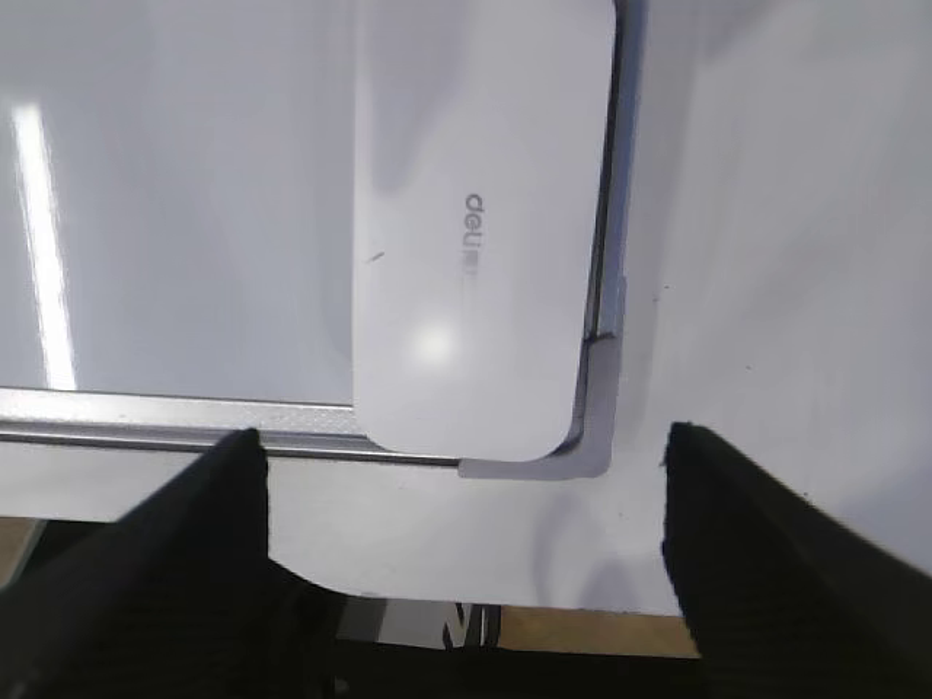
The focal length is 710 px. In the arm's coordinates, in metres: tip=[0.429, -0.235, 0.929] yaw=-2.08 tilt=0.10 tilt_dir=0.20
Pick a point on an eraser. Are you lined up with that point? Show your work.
Eraser: pixel (481, 219)
Going straight down, the gripper lands at: (475, 326)
Gap right in the picture ≈ 0.001 m
Gap up in the picture ≈ 0.028 m
Picture right, in the arm's axes = (cos(yaw), sin(yaw)) = (cos(-2.08), sin(-2.08)) = (-0.487, -0.873)
Picture up, in the arm's axes = (-sin(yaw), cos(yaw)) = (0.873, -0.487)
Move = gap right · picture right + gap up · picture up = 0.001 · (-0.487, -0.873) + 0.028 · (0.873, -0.487) = (0.024, -0.015) m
Target = tip + move = (0.429, -0.235) + (0.024, -0.015) = (0.453, -0.250) m
Length of the move = √(0.024² + (-0.015)²) = 0.028 m
Lined up (within 0.02 m)? 0.028 ≥ 0.02, so no
